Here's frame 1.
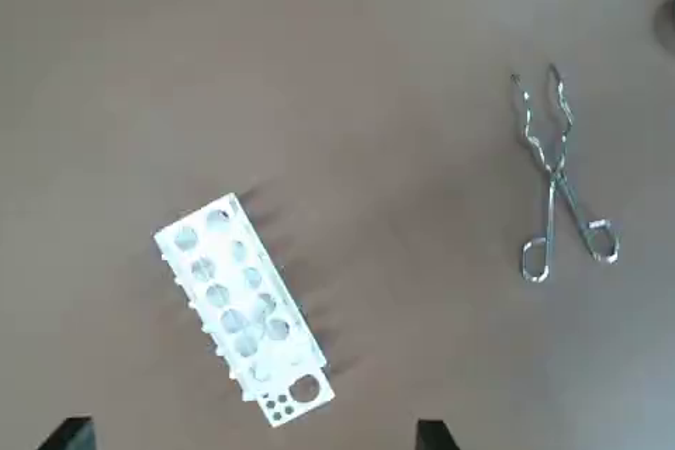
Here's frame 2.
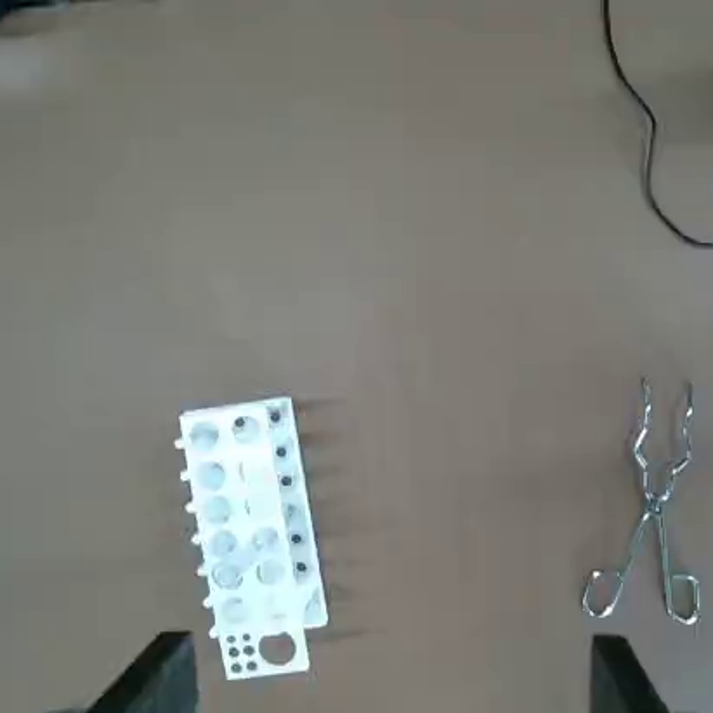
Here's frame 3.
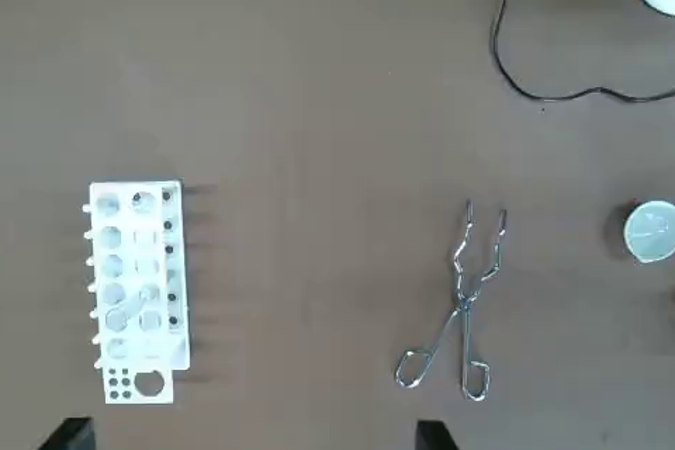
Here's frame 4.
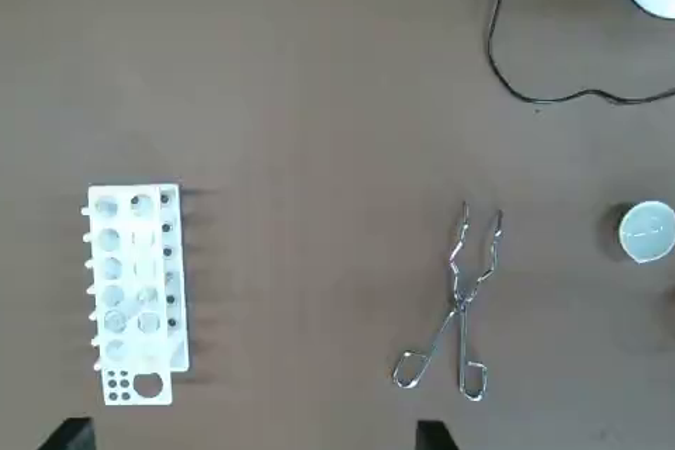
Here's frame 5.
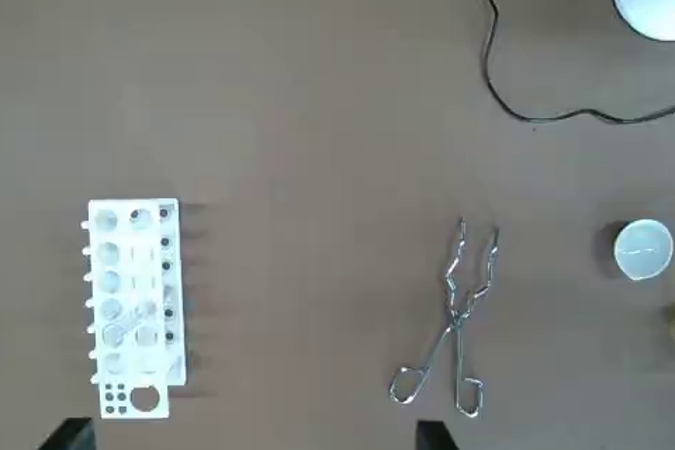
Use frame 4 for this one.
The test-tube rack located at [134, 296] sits 54.4 cm from the camera.
